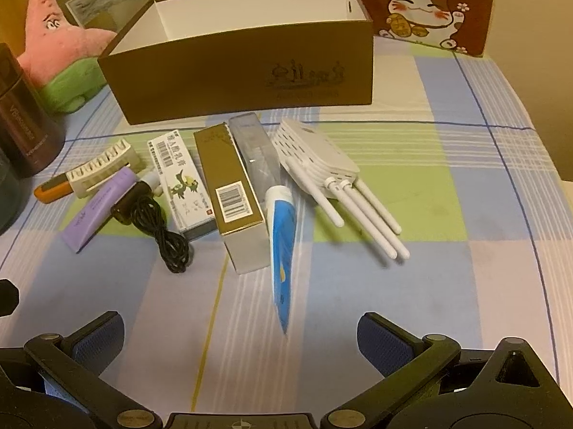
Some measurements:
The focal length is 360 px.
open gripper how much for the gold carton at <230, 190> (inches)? 1.4 in
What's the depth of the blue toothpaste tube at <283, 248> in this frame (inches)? 11.5 in
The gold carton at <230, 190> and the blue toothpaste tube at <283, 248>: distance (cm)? 6.4 cm
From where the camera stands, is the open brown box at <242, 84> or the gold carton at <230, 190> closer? the gold carton
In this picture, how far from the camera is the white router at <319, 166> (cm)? 30.3 cm
